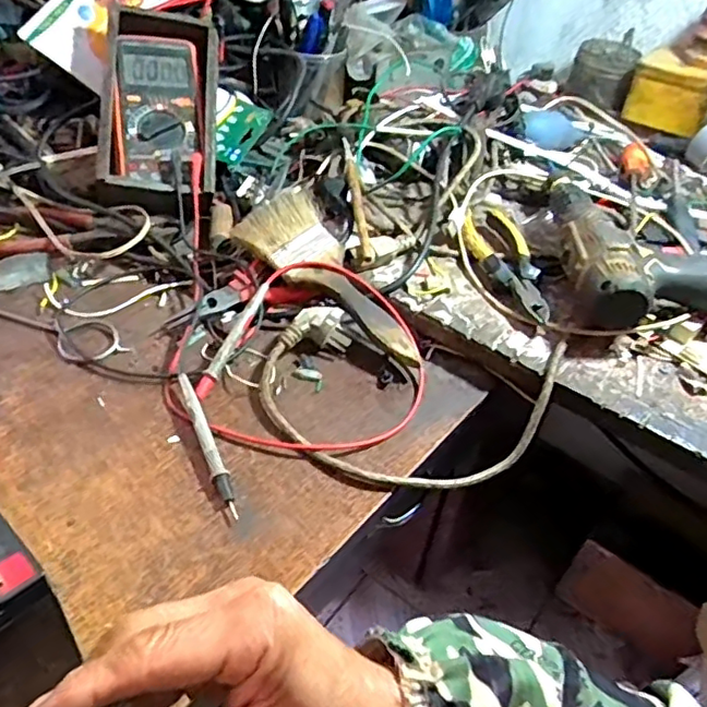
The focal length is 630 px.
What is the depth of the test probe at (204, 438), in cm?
43.9
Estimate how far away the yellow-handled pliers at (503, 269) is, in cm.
58.5
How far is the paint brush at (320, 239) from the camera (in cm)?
54.8
